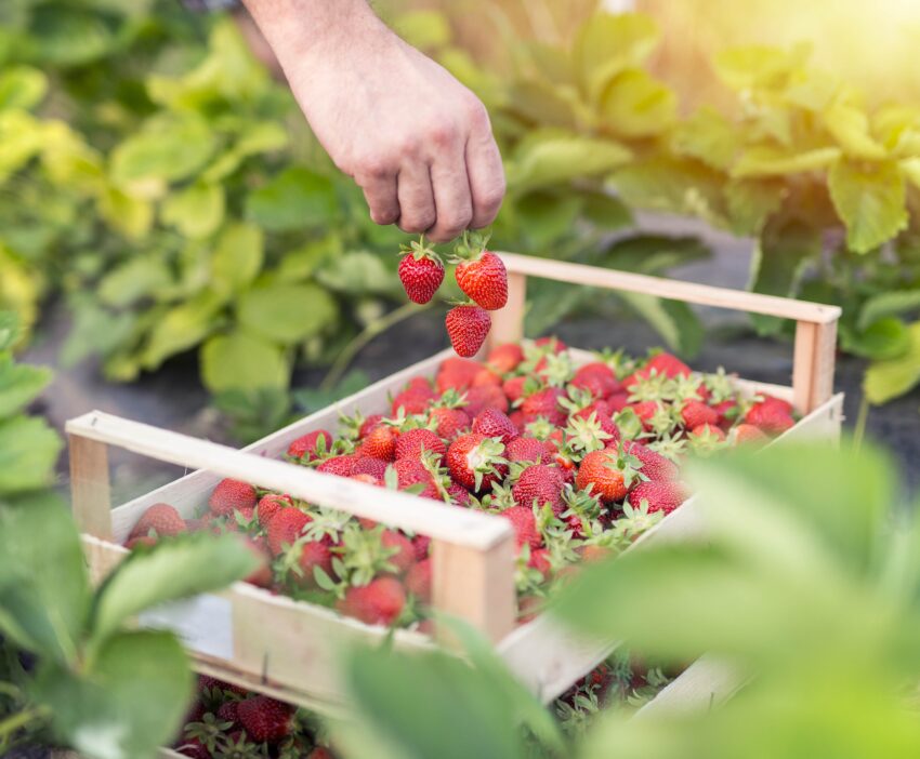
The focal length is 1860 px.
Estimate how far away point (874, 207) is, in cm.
167.5
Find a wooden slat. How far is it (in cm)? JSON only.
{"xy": [669, 289], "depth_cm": 150.1}
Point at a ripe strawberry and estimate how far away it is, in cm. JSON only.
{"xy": [375, 601], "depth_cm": 109.0}
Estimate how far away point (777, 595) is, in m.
0.86
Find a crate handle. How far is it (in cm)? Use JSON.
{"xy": [445, 524], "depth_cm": 101.1}
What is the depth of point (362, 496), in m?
1.03
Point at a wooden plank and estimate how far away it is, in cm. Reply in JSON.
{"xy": [298, 482], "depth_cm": 105.0}
